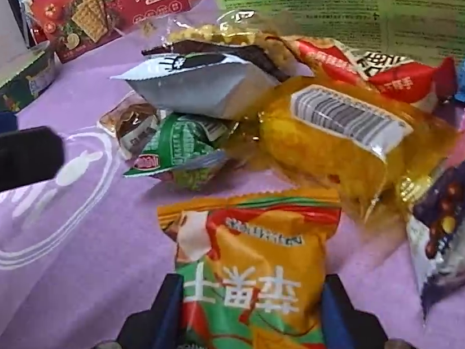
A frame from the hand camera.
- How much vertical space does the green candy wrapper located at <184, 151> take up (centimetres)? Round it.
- It's 4 cm tall.
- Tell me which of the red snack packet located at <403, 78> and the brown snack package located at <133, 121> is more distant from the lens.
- That's the brown snack package.
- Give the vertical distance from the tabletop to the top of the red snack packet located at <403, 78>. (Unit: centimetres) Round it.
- Its top is 6 cm up.
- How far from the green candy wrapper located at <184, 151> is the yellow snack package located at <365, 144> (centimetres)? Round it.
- About 9 cm.
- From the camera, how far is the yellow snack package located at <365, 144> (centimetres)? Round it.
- The depth is 12 cm.
